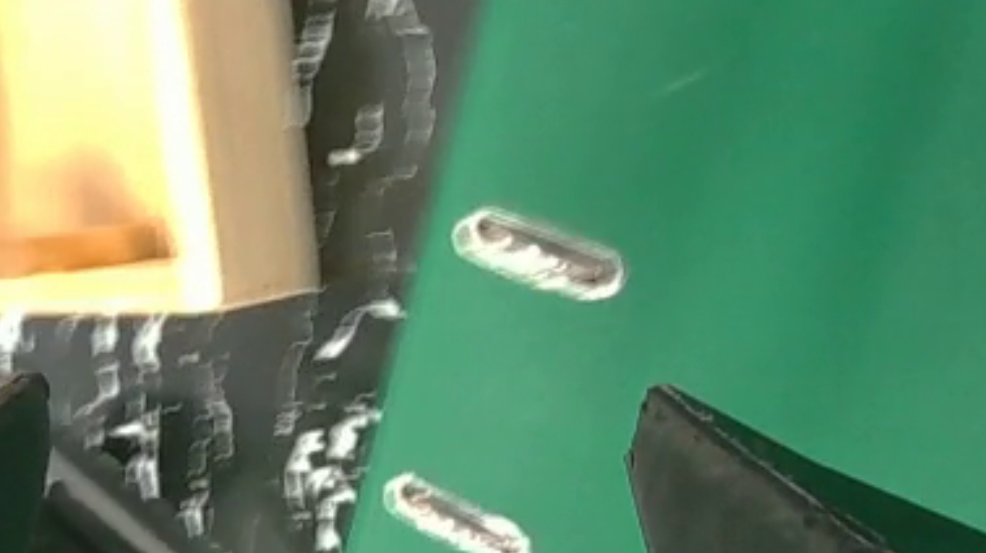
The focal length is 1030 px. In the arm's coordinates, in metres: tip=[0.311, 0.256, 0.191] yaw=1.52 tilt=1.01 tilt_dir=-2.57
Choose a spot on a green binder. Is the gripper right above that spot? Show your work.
Green binder: pixel (856, 76)
Where the gripper would land: (683, 307)
Error right in the image ≈ 0.034 m
Error up in the image ≈ 0.051 m
Image right, in the arm's axes = (cos(yaw), sin(yaw)) = (cos(1.52), sin(1.52)) = (0.051, 0.999)
Image up, in the arm's axes = (-sin(yaw), cos(yaw)) = (-0.999, 0.051)
Move = error right × image right + error up × image up = 0.034 × (0.051, 0.999) + 0.051 × (-0.999, 0.051) = (-0.049, 0.037) m
Goal = tip + move = (0.311, 0.256) + (-0.049, 0.037) = (0.262, 0.293) m
Distance to move = √((-0.049)² + 0.037²) = 0.061 m
Lined up (within 0.02 m)? 0.061 ≥ 0.02, so no
